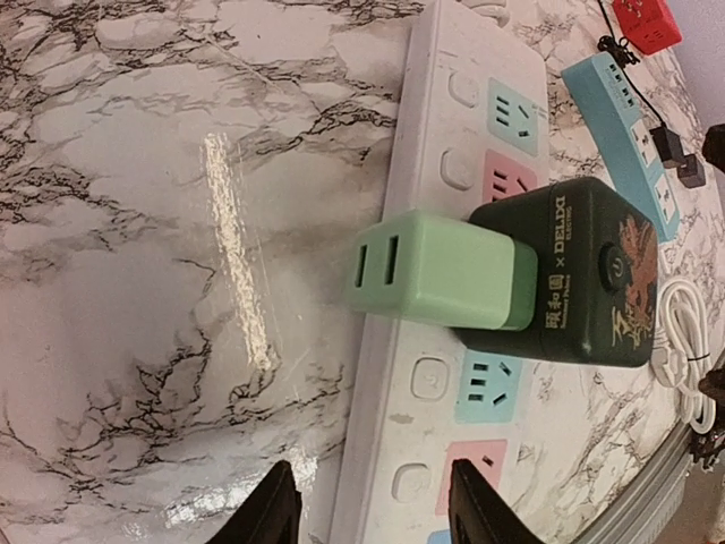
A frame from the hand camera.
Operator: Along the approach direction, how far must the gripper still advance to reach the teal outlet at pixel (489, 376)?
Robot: The forward offset of the teal outlet at pixel (489, 376) from the gripper's fingertips along the approach axis is 5.7 centimetres.
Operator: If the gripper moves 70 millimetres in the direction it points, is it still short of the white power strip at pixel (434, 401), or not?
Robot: no
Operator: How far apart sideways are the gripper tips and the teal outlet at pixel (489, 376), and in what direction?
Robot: To line the gripper up with the teal outlet at pixel (489, 376), it needs to move 4.8 centimetres to the right.
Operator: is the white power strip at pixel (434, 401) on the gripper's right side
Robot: yes
